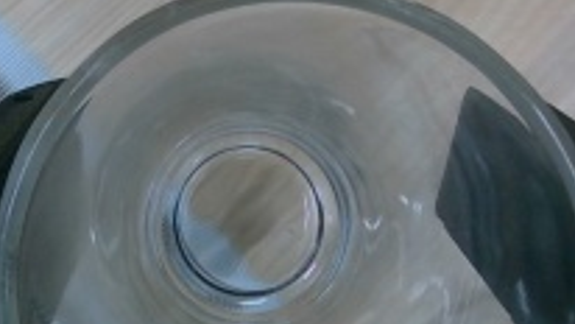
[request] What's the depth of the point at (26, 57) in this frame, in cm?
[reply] It's about 20.9 centimeters away.
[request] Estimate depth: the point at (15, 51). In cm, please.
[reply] Roughly 20.8 centimeters from the viewpoint.
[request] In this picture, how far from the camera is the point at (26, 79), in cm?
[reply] The depth is 20.8 centimeters.
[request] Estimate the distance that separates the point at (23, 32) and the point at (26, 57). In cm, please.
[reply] My estimate is 1.0 centimeters.
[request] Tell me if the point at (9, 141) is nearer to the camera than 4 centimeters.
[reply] No.
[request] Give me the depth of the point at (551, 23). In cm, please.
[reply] Somewhere near 22.5 centimeters.
